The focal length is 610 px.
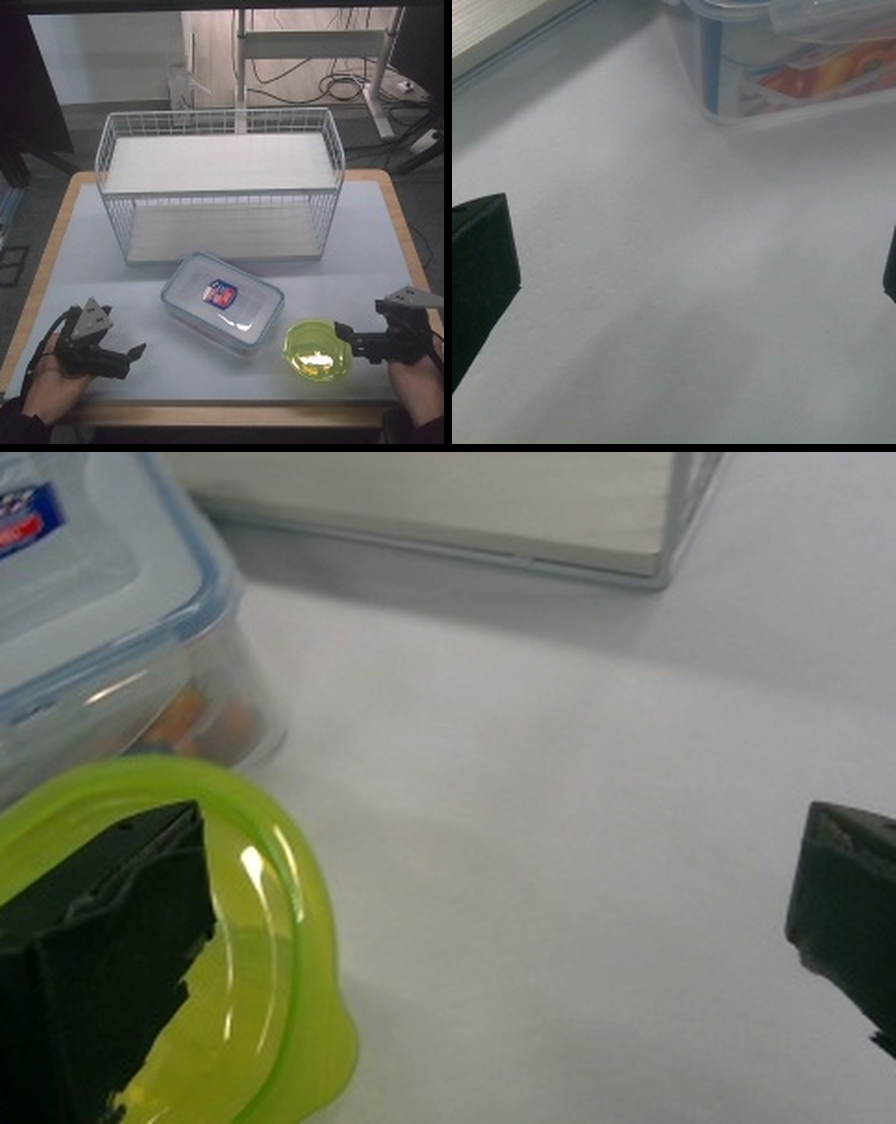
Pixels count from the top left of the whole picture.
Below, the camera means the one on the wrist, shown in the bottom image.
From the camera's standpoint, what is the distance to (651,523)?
0.241 meters

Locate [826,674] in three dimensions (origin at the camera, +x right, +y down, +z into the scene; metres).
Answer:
(0.127, -0.038, 0.204)

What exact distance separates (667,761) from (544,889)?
0.196 feet

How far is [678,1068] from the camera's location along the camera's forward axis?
146 mm

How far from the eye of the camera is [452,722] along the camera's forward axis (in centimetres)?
21.8

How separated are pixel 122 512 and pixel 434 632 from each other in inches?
4.64

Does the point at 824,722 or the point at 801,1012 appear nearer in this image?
the point at 801,1012

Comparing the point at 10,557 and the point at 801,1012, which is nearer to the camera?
the point at 801,1012

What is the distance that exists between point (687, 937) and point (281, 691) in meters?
0.172

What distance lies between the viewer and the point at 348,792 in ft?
0.682

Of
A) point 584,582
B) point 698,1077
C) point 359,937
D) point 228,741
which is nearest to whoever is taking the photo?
point 698,1077

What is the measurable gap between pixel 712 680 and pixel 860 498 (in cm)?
12.4

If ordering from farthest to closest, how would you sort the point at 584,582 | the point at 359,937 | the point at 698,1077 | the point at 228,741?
1. the point at 584,582
2. the point at 228,741
3. the point at 359,937
4. the point at 698,1077

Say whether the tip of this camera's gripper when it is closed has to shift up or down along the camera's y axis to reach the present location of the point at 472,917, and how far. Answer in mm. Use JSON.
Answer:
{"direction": "down", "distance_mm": 31}

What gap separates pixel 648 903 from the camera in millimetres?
170

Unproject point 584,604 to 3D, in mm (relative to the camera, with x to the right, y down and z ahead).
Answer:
(54, -73, 241)

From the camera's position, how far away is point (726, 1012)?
0.152 m

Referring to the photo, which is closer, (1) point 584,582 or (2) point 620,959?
(2) point 620,959

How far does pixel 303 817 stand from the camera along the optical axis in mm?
205

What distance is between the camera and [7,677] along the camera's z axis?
6.44 inches

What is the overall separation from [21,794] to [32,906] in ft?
0.460

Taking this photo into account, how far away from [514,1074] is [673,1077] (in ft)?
0.125

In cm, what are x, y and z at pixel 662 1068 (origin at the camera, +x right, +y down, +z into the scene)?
(5.2, 6.8, 14.7)

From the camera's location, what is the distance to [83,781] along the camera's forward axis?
0.525ft

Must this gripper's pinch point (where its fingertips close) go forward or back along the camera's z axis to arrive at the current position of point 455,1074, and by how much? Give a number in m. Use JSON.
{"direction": "forward", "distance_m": 0.040}

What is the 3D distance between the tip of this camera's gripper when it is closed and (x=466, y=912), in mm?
71

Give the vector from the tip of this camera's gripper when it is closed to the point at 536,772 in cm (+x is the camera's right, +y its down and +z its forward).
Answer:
(2.1, -1.1, 8.8)
